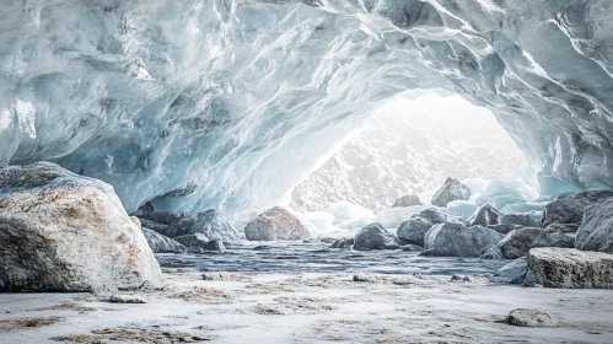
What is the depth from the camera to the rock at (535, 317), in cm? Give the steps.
Opposite edges: (506, 317), (558, 320)
Real span across the line of sight ~ 23.1 cm
Apparent span = sqrt((558 - 506)**2 + (320 - 317)**2) = 52 px
Focal length ~ 510 px
Depth = focal length * real span / apparent span = 510 * 23.1 / 52 = 226.6 cm
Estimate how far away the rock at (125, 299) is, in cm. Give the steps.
Opposite edges: (109, 298), (147, 299)
Real span across the line of sight ~ 20.4 cm
Apparent span = sqrt((147 - 109)**2 + (299 - 298)**2) = 38 px
Depth = focal length * real span / apparent span = 510 * 20.4 / 38 = 273.8 cm
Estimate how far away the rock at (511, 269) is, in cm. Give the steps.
Opposite edges: (495, 276), (526, 259)
Real span across the line of sight ~ 31.4 cm
Apparent span = sqrt((526 - 495)**2 + (276 - 259)**2) = 35 px
Depth = focal length * real span / apparent span = 510 * 31.4 / 35 = 457.5 cm
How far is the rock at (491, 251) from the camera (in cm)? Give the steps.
Opposite edges: (479, 255), (503, 255)
Real span across the line of sight ~ 33.6 cm
Apparent span = 503 - 479 = 24 px
Depth = focal length * real span / apparent span = 510 * 33.6 / 24 = 714.0 cm
